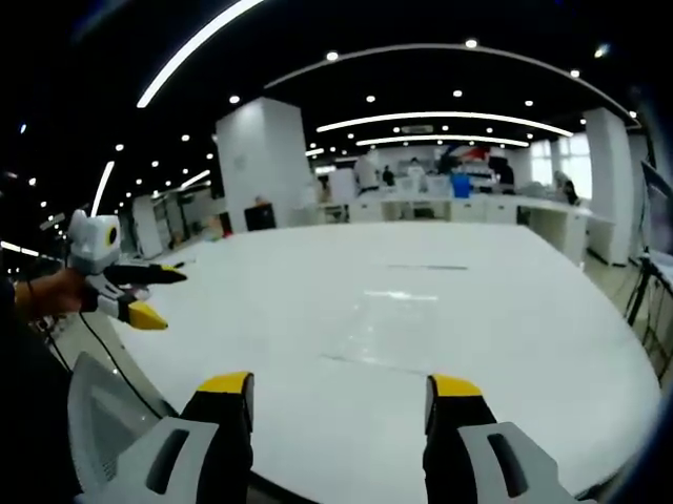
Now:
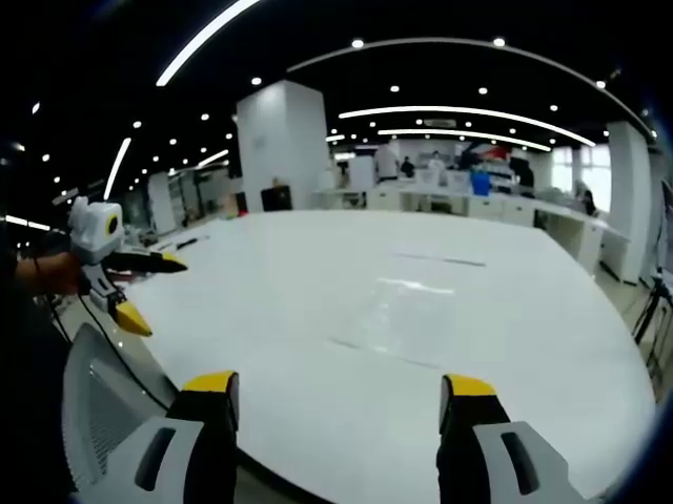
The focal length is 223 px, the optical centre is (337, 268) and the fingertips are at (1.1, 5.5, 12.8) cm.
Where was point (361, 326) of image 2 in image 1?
[349, 340]
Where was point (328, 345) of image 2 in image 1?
[318, 361]
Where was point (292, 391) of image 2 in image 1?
[287, 406]
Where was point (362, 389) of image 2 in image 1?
[353, 399]
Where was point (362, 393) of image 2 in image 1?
[353, 403]
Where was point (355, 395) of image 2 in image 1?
[347, 406]
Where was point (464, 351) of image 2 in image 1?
[451, 354]
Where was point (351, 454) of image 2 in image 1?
[345, 462]
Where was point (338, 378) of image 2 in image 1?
[329, 391]
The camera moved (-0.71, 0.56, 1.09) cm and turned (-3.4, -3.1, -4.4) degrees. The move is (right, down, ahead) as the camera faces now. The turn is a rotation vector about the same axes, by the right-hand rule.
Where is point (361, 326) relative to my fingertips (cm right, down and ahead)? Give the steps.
In image 1: (349, 340)
Lens distortion: small
Corrected for the turn = (349, 340) rotated by (3.4, 3.1, 4.4) degrees = (356, 327)
Shift in x = 356 - 361 = -5 px, too small to triangulate
Depth ≈ 35.1 cm
Right of the camera ≈ 3.8 cm
Down from the camera ≈ 9.6 cm
Offset = (right, down, depth) - fingertips = (3.8, 9.6, 35.1) - (1.1, 5.5, 12.8) = (2.7, 4.1, 22.3) cm
Would closing now pinch that exact spot? no
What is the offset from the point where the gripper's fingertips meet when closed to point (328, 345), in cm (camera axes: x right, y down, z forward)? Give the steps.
In image 1: (318, 361)
Lens distortion: small
Corrected for the turn = (318, 361) rotated by (3.4, 3.1, 4.4) degrees = (324, 344)
Shift in x = 324 - 328 = -4 px, too small to triangulate
Depth ≈ 31.7 cm
Right of the camera ≈ -1.4 cm
Down from the camera ≈ 11.6 cm
Offset = (right, down, depth) - fingertips = (-1.4, 11.6, 31.7) - (1.1, 5.5, 12.8) = (-2.5, 6.1, 18.9) cm
Would closing now pinch that exact spot? no
